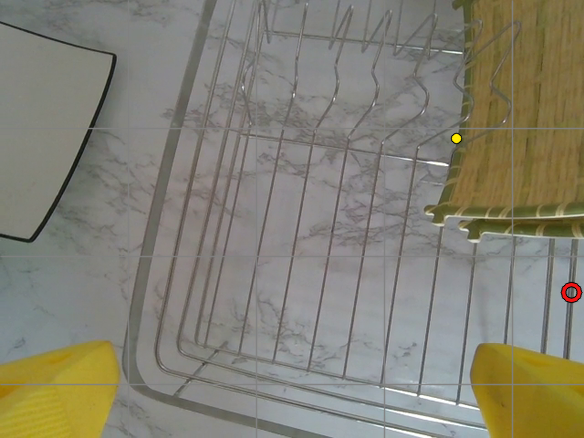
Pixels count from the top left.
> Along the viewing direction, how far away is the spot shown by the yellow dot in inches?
13.3
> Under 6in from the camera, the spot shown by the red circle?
Nope.
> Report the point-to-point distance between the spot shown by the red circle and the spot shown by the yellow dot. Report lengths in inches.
6.6
